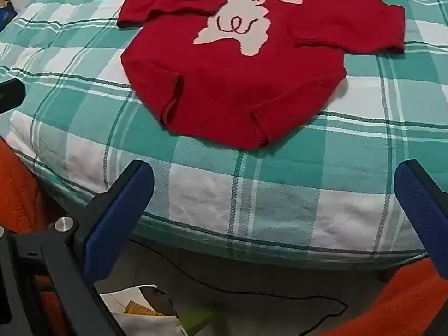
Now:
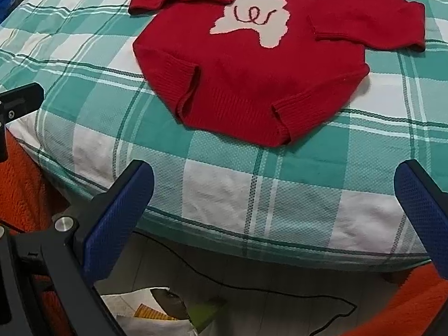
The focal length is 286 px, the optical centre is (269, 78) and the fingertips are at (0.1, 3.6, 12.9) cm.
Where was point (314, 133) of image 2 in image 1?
[292, 136]
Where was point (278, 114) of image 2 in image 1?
[256, 118]
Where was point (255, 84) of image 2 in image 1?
[235, 90]
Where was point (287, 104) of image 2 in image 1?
[265, 108]
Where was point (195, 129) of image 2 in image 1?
[179, 134]
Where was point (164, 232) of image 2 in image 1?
[153, 235]
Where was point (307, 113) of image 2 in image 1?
[285, 116]
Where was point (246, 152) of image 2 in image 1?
[227, 155]
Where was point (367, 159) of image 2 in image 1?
[343, 159]
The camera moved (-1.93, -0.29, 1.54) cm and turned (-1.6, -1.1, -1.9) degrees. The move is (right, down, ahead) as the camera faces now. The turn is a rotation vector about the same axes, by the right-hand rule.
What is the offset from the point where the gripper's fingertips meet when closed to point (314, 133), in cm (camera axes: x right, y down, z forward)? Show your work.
Same point in image 1: (292, 136)
Lens distortion: too large to triangulate
Depth ≈ 30.4 cm
Right of the camera ≈ 4.9 cm
Down from the camera ≈ 6.0 cm
Offset = (right, down, depth) - fingertips = (4.9, 6.0, 30.4) - (0.1, 3.6, 12.9) = (4.8, 2.4, 17.5) cm
Between the fingers? no
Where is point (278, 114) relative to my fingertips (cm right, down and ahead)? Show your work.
Same point in image 1: (256, 118)
Lens distortion: small
Corrected for the turn = (256, 118) rotated by (1.6, 1.1, 1.9) degrees = (260, 110)
Disparity in x = 260 - 278 = -18 px
Pixels from centre = 260 - 269 = -9 px
Depth = (focal length · move right - pixels from centre · move ahead) / disparity = (286 · (-1.93) - (-9) · 1.54) / (-18) = (-551.98 - (-13.86)) / (-18) = -538.12 / (-18) = 29.9 cm
Right of the camera = (x - centre x) · depth / focal length = (278 - 269) · 29.9 / 286 = 0.9 cm
Down from the camera = (y - centre y) · depth / focal length = (114 - 78) · 29.9 / 286 = 3.8 cm
Offset = (right, down, depth) - fingertips = (0.9, 3.8, 29.9) - (0.1, 3.6, 12.9) = (0.8, 0.2, 17.0) cm
Between the fingers? no
